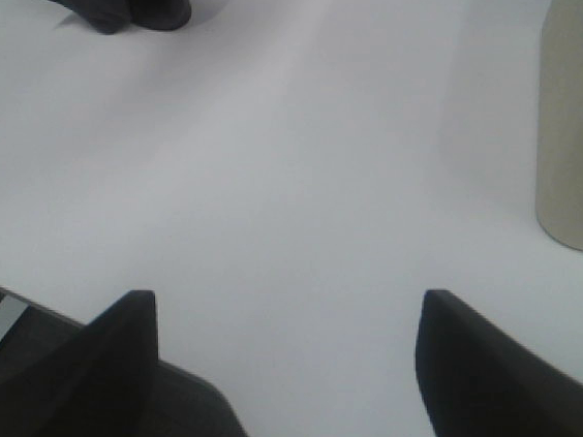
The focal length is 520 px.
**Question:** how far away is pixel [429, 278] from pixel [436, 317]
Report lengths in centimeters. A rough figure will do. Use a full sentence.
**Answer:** A straight line from pixel [436, 317] to pixel [429, 278] would be 30 cm long.

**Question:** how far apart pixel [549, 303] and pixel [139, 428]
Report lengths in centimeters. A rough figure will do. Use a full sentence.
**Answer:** A straight line from pixel [549, 303] to pixel [139, 428] would be 36 cm long.

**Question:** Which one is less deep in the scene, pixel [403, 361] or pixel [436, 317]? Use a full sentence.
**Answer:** Depth-wise, of pixel [403, 361] and pixel [436, 317], the nearer is pixel [436, 317].

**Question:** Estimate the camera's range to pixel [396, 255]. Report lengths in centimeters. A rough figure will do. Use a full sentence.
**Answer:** Pixel [396, 255] is at a depth of 41 cm.

